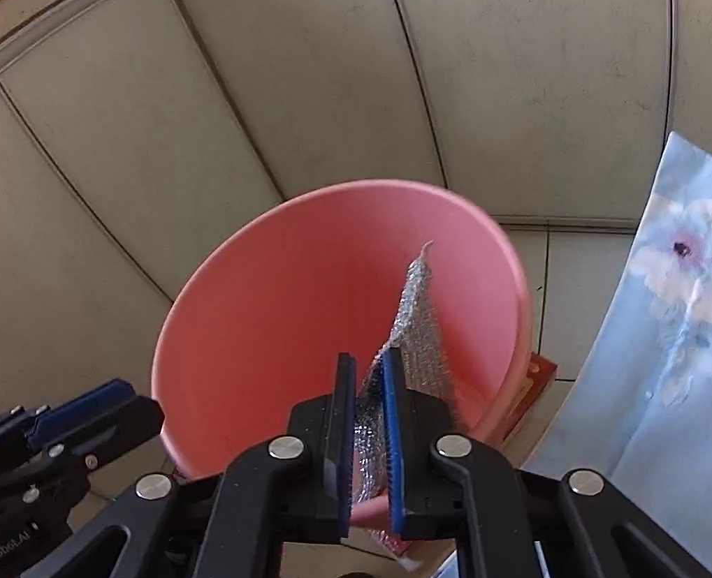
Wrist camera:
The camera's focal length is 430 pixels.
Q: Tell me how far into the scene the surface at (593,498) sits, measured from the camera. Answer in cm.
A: roughly 6.3 centimetres
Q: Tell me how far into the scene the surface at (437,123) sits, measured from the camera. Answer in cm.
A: roughly 66.9 centimetres
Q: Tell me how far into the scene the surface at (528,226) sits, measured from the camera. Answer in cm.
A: roughly 79.0 centimetres
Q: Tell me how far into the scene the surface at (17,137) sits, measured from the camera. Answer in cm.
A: roughly 40.4 centimetres
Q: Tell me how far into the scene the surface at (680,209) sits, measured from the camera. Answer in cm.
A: roughly 19.3 centimetres
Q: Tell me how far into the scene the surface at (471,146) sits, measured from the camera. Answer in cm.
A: roughly 68.5 centimetres
